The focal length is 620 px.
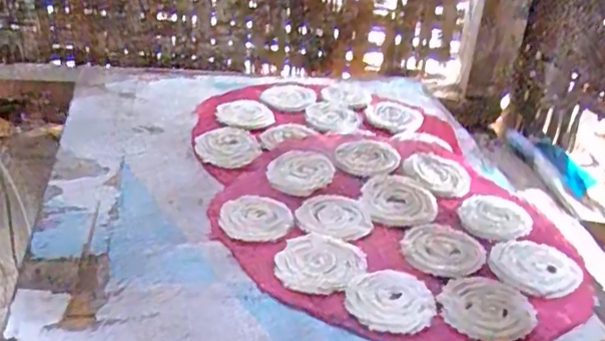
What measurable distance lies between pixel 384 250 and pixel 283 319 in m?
0.135

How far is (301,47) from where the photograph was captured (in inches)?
46.99

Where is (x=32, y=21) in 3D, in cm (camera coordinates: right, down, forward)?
(-51.0, -28.1, 117.0)

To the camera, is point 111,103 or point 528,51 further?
point 528,51

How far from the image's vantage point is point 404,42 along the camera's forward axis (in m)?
1.188

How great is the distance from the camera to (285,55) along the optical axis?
3.935 feet

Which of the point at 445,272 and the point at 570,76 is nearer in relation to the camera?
the point at 445,272

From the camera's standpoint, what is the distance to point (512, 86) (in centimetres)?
114.4

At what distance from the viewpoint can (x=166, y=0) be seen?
1163mm

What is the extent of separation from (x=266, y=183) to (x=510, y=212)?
265 millimetres

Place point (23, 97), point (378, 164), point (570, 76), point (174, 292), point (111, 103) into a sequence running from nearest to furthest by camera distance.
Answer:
point (174, 292)
point (378, 164)
point (111, 103)
point (570, 76)
point (23, 97)

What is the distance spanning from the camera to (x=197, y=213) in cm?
63.0

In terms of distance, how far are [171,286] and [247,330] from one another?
8.2cm

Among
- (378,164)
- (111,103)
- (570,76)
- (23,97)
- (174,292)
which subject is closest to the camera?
(174,292)

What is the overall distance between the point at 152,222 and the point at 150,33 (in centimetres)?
67.4

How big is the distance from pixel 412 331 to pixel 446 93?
0.754m

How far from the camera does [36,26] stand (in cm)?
117.0

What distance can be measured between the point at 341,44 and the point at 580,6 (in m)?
0.427

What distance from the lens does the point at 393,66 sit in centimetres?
121.5

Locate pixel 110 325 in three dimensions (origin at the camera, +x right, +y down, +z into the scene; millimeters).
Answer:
(-150, 121, 485)

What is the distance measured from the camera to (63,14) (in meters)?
1.164

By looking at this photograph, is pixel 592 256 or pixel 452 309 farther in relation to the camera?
pixel 592 256

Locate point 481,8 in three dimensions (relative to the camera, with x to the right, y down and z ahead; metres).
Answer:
(0.320, -0.290, 1.109)
